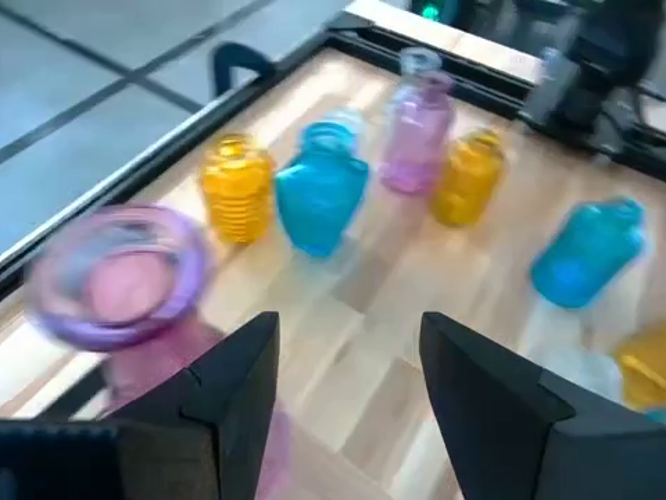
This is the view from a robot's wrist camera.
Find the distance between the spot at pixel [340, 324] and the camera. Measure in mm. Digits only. 411
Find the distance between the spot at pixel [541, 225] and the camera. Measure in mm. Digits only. 510
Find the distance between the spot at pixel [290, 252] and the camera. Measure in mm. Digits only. 455
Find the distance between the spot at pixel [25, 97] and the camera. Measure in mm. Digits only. 1909
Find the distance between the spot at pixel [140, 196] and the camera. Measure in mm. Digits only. 480
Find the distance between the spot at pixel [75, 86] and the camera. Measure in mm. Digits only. 1990
